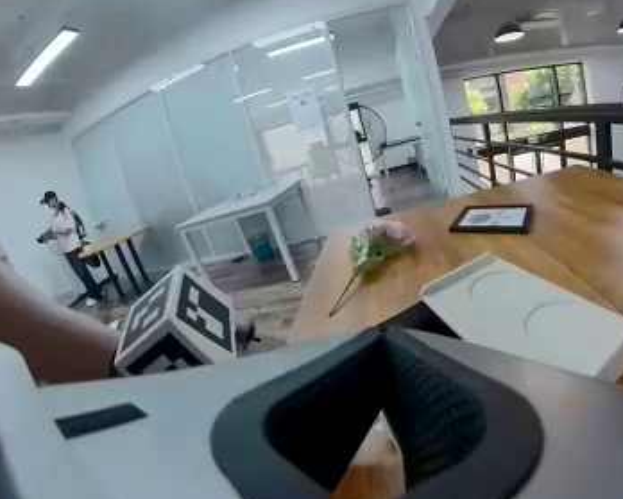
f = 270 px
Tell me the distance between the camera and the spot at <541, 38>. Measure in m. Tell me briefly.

Close to 2.98 metres.

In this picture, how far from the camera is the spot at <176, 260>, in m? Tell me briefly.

Around 3.91 metres.

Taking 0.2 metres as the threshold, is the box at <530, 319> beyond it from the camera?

yes

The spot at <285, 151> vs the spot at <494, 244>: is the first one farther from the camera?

yes

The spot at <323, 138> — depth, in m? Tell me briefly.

Depth: 2.75 metres.

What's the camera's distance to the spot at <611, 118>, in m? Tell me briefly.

It's about 0.49 metres away.

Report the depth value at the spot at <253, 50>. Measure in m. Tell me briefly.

The depth is 2.54 metres.

